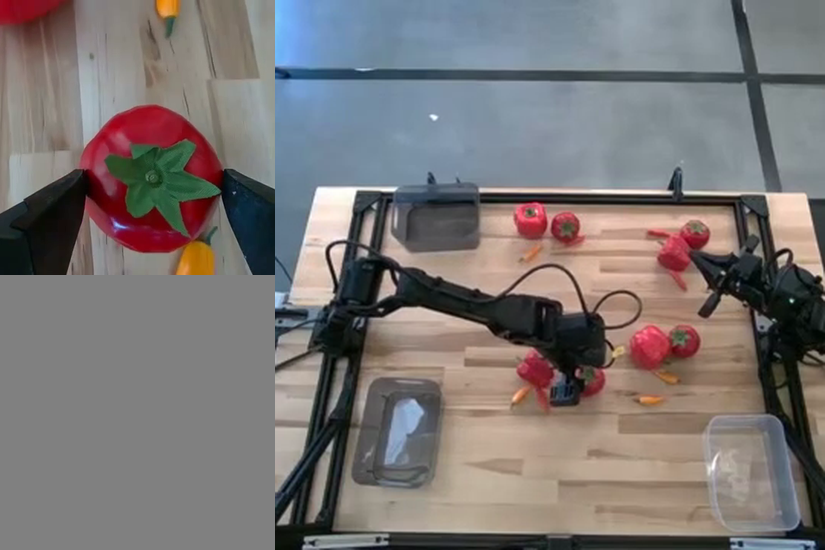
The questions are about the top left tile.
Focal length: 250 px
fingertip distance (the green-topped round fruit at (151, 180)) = 16 millimeters.
